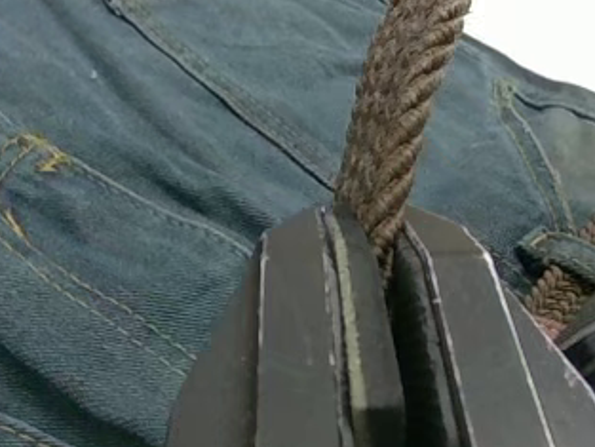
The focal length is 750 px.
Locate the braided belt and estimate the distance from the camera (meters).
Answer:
(438,27), 0.091 meters

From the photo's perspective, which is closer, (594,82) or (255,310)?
(255,310)

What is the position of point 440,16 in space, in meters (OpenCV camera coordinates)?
(0.018, -0.026, 0.092)

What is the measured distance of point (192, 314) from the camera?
200 millimetres

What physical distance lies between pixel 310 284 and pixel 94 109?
8.13 inches

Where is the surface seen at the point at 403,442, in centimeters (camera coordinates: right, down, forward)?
(0.9, 1.8, 6.3)

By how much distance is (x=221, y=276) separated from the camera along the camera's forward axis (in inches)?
8.41

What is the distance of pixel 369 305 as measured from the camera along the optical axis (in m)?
0.07

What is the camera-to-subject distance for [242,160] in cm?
26.4

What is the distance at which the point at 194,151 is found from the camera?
0.844 feet

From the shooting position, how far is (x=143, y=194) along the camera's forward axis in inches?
9.17

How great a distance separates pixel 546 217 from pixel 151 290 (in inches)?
6.12

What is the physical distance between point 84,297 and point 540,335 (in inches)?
5.90

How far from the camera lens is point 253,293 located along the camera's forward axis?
0.07 m

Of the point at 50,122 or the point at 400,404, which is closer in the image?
the point at 400,404

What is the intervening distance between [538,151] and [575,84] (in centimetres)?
7.7

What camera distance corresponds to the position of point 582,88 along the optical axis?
377 mm

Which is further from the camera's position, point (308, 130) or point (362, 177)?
point (308, 130)
